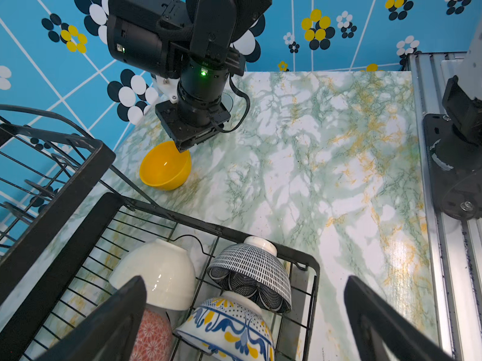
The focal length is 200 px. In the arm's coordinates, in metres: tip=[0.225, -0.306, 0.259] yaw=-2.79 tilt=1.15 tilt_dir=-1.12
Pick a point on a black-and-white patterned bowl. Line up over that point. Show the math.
Black-and-white patterned bowl: pixel (247, 271)
Going straight down, the gripper lands at: (280, 323)
Gap right in the image ≈ -0.021 m
Gap up in the image ≈ 0.038 m
Image right, in the arm's axes = (cos(yaw), sin(yaw)) = (cos(-2.79), sin(-2.79)) = (-0.939, -0.344)
Image up, in the arm's axes = (-sin(yaw), cos(yaw)) = (0.344, -0.939)
Move = gap right * image right + gap up * image up = -0.021 * (-0.939, -0.344) + 0.038 * (0.344, -0.939) = (0.033, -0.028) m
New position = tip + move = (0.225, -0.306) + (0.033, -0.028) = (0.258, -0.334) m
Distance to move = sqrt(0.033^2 + (-0.028)^2) = 0.043 m
Lined up to begin with (within 0.02 m)? 0.043 >= 0.02, so no
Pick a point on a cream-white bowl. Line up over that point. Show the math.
Cream-white bowl: pixel (158, 261)
Going straight down, the gripper lands at: (280, 323)
Gap right in the image ≈ -0.137 m
Gap up in the image ≈ 0.058 m
Image right, in the arm's axes = (cos(yaw), sin(yaw)) = (cos(-2.79), sin(-2.79)) = (-0.939, -0.344)
Image up, in the arm's axes = (-sin(yaw), cos(yaw)) = (0.344, -0.939)
Move = gap right * image right + gap up * image up = -0.137 * (-0.939, -0.344) + 0.058 * (0.344, -0.939) = (0.149, -0.007) m
New position = tip + move = (0.225, -0.306) + (0.149, -0.007) = (0.374, -0.313) m
Distance to move = sqrt(0.149^2 + (-0.007)^2) = 0.149 m
Lined up to begin with (within 0.02 m)? 0.149 >= 0.02, so no
